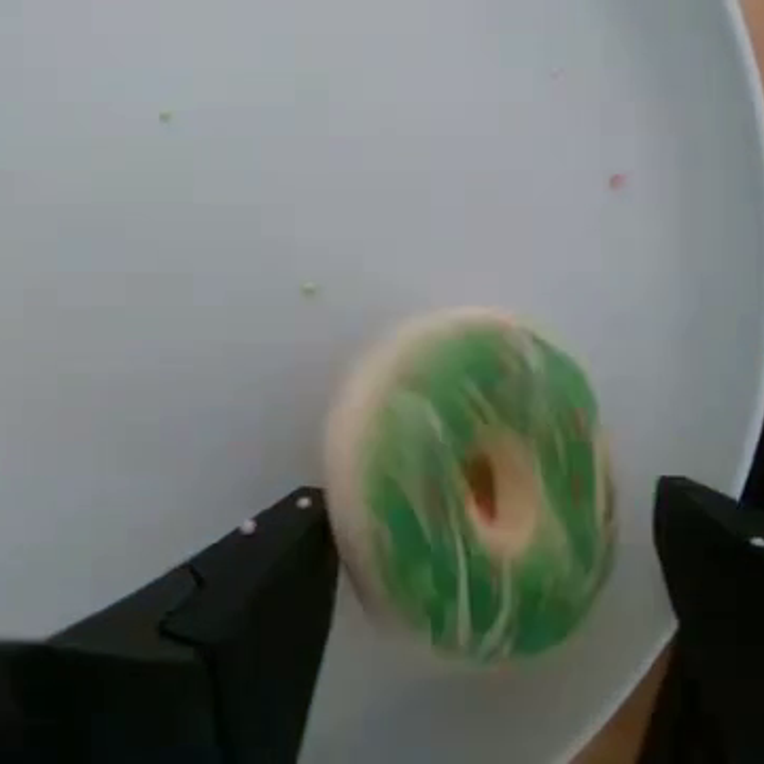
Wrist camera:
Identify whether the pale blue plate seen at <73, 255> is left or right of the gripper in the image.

Left

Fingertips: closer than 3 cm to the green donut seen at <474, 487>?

Yes

